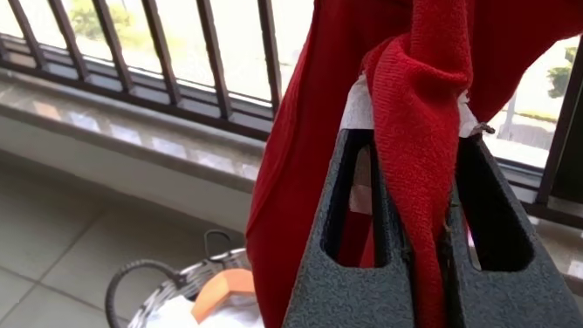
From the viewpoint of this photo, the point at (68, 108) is 137.9 centimeters away.
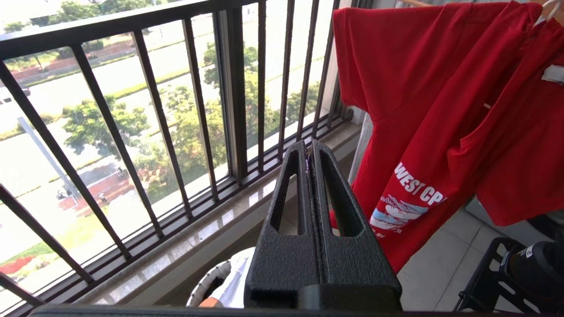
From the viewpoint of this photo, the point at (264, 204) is 146.8 centimeters away.
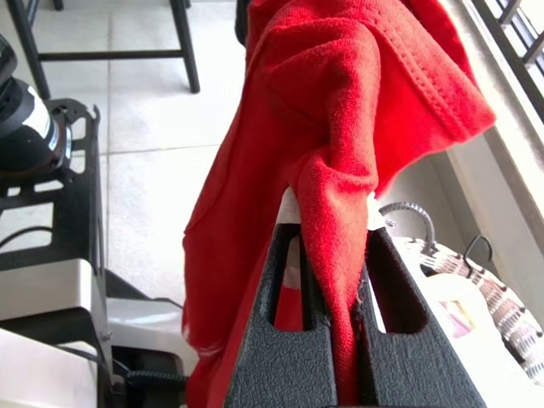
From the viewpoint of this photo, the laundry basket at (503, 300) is 65.9 centimeters away.
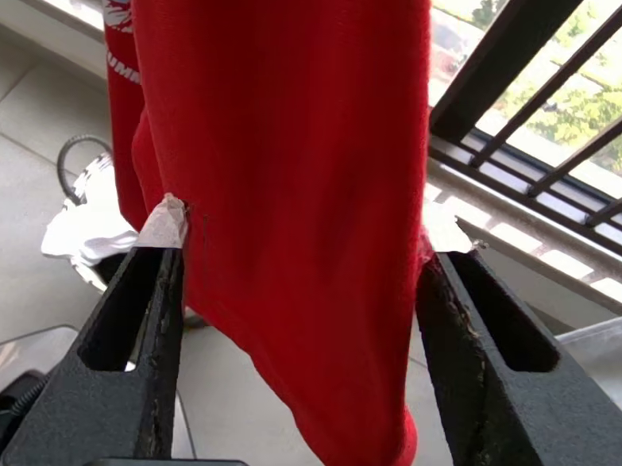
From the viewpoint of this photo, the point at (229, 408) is 109.6 centimeters away.
